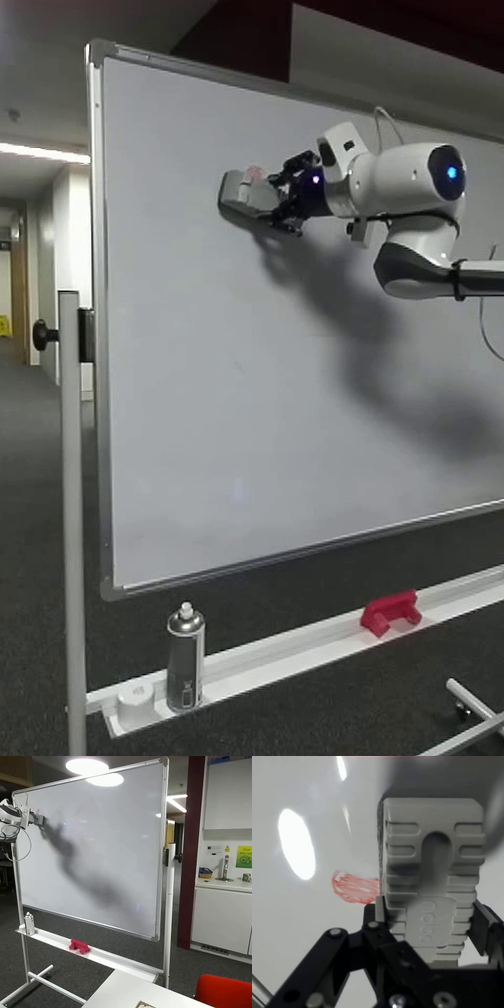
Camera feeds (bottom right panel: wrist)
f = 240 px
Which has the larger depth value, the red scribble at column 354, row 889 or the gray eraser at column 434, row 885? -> the red scribble
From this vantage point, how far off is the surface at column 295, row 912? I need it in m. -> 0.211m
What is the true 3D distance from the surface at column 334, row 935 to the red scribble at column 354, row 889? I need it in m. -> 0.081m
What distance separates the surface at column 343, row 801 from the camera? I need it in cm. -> 15.3cm
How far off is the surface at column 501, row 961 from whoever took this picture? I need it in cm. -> 9.2cm
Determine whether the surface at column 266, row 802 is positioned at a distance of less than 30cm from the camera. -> yes
